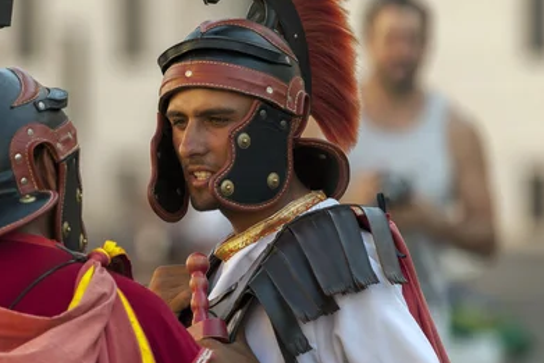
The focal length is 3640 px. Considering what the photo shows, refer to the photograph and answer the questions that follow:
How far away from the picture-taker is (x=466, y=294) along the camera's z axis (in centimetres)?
1545

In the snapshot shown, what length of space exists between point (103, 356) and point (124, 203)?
45.6 metres

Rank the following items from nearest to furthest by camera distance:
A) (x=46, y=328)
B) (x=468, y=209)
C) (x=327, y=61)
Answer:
(x=46, y=328)
(x=327, y=61)
(x=468, y=209)

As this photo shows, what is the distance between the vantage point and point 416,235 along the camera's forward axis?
13999 mm

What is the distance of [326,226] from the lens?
8.75m

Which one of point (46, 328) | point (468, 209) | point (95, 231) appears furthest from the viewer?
point (95, 231)

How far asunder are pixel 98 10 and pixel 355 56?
49.8m

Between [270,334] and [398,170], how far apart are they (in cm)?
585

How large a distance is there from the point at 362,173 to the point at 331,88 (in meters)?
4.98

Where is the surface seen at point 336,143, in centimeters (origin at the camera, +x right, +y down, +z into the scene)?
(16, -10, 935)

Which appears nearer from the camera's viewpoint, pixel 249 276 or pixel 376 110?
pixel 249 276

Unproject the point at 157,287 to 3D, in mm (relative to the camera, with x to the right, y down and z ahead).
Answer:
(-295, 274, 9428)

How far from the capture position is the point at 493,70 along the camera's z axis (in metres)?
54.6

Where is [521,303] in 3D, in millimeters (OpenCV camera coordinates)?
(2712, 1333, 39695)

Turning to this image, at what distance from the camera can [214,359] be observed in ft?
27.8

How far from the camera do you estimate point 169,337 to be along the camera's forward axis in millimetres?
8128

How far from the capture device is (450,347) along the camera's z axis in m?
14.6

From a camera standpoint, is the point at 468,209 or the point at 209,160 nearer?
the point at 209,160

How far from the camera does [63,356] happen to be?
307 inches

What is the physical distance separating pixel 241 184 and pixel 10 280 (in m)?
0.91

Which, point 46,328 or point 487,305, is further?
point 487,305

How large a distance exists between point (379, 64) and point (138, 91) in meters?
43.2

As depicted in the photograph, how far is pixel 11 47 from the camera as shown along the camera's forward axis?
195ft
